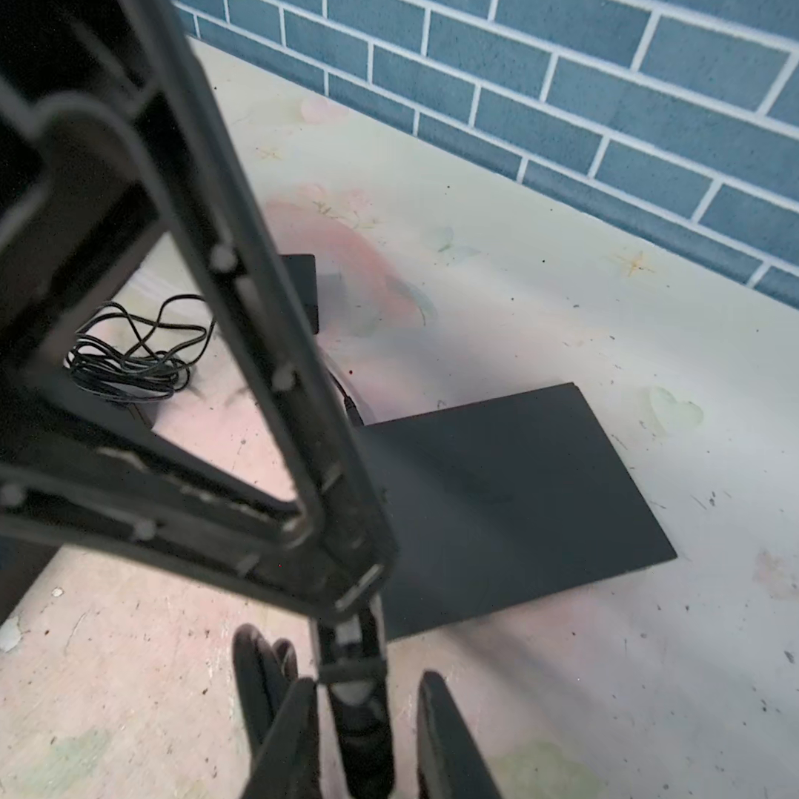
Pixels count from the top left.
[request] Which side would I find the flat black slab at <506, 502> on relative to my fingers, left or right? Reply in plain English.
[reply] Confirmed: right.
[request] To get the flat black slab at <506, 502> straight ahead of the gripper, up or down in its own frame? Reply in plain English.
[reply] Go down.
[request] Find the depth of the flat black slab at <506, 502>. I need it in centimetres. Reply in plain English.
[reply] It's 27.7 centimetres away.
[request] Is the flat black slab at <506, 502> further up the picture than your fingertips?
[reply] Yes.
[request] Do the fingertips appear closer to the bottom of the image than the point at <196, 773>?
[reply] No.
